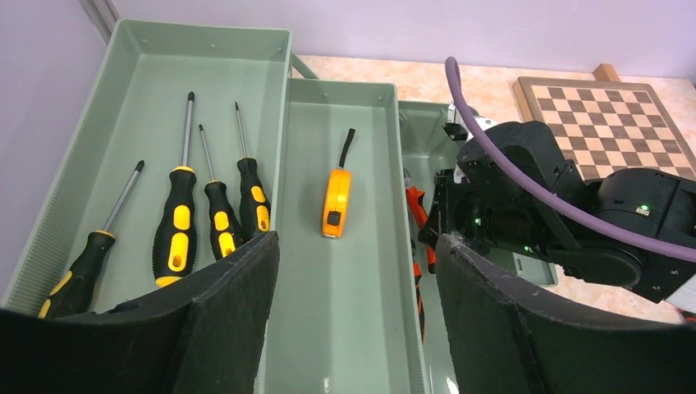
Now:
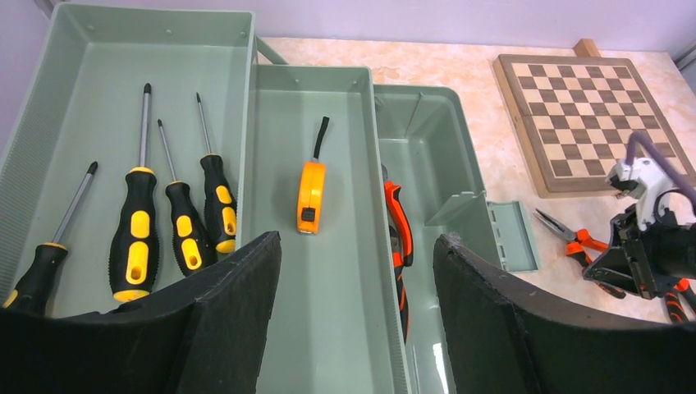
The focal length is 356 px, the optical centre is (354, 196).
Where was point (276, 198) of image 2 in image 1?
[302, 202]
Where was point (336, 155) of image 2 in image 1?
[360, 164]
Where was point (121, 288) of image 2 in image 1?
[163, 274]
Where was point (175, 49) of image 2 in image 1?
[217, 62]
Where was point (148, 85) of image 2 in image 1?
[191, 93]
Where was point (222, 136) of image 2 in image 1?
[258, 142]
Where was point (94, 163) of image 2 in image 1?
[141, 162]
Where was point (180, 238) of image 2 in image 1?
[218, 231]
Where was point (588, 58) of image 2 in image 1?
[608, 83]
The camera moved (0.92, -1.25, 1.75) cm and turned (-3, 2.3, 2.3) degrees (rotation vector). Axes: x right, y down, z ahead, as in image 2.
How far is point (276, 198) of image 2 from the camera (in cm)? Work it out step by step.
Same point in image 1: (302, 202)
Lens distortion: small
With the camera's turn undone = (302, 202) rotated by (3, -2.3, -2.3) degrees = (287, 186)
Shift in y = 186 - 198 = -12 px
Pixels from centre = 186 - 196 = -10 px
Depth = (focal length * move down - pixels from centre * move ahead) / shift = (356 * (-1.25) - (-10) * 1.75) / (-12) = (-445 - (-17.5)) / (-12) = -427.5 / (-12) = 35.6 cm
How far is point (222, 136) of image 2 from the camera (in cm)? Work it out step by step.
Same point in image 1: (258, 142)
Lens distortion: small
With the camera's turn undone = (258, 142) rotated by (3, -2.3, -2.3) degrees = (239, 126)
Shift in x = 239 - 222 = 17 px
Pixels from centre = 239 - 354 = -115 px
Depth = (focal length * move right - pixels from centre * move ahead) / shift = (356 * 0.92 - (-115) * 1.75) / 17 = (327.52 - (-201.25)) / 17 = 528.77 / 17 = 31.1 cm
